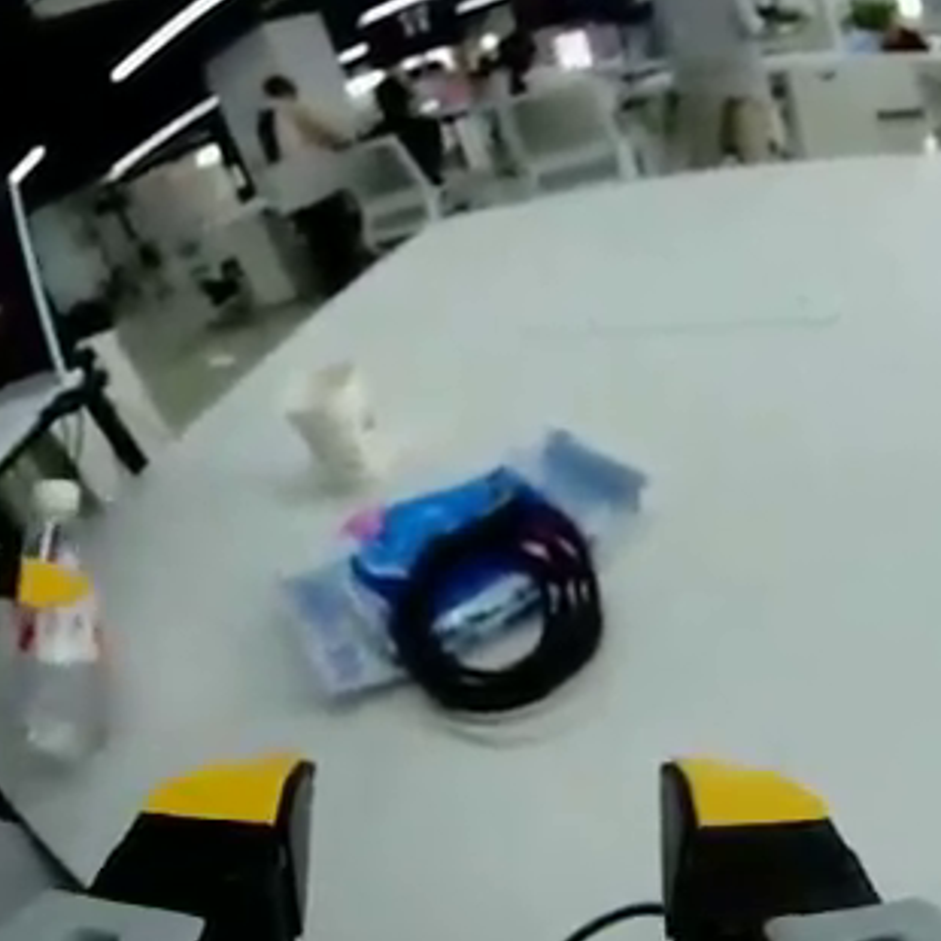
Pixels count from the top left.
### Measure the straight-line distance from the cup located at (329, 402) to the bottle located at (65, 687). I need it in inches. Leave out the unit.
10.6

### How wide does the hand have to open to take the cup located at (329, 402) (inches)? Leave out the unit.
2.2

